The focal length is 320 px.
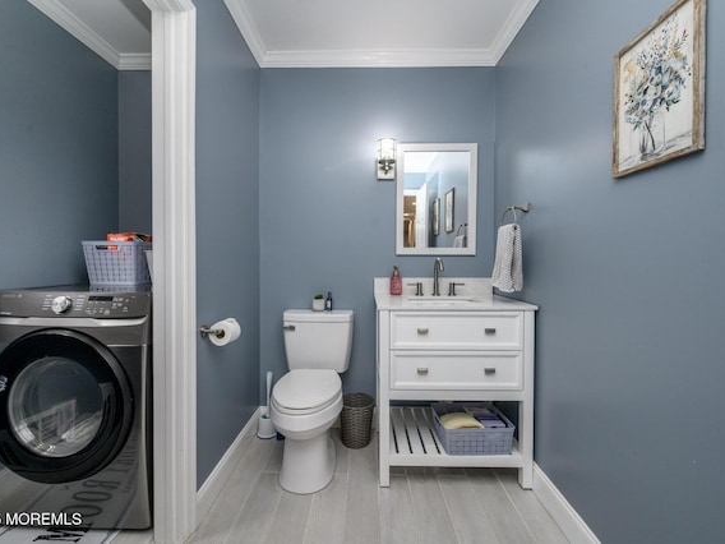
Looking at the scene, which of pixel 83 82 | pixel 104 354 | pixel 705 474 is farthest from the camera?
pixel 83 82

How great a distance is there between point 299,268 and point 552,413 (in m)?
1.61

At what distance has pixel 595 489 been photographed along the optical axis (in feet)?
3.69

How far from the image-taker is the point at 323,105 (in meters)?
2.13

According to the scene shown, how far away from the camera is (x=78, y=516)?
1224 mm

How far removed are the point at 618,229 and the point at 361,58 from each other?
1.82 meters

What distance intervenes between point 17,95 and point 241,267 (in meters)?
1.26

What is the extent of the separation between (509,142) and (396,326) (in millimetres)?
1306

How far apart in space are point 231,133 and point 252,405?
1.61 meters

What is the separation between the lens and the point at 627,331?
1.00 m

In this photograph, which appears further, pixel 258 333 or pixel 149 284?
pixel 258 333

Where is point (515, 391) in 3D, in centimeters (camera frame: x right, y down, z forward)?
(73, 57, 154)

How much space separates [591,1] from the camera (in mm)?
1175

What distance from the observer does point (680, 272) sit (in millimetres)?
826

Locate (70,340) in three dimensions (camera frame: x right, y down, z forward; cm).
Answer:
(-106, 25, 117)

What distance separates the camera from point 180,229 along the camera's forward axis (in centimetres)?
120

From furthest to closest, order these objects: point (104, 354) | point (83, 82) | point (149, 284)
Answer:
point (83, 82) > point (149, 284) > point (104, 354)

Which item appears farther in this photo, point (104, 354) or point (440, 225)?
point (440, 225)

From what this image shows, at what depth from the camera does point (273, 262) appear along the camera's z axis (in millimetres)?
2164

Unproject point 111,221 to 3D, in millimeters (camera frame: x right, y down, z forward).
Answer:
(-1601, -322, 2041)

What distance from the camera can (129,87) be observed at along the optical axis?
82.9 inches

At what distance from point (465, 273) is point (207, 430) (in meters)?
1.70

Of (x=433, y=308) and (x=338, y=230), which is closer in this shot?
(x=433, y=308)
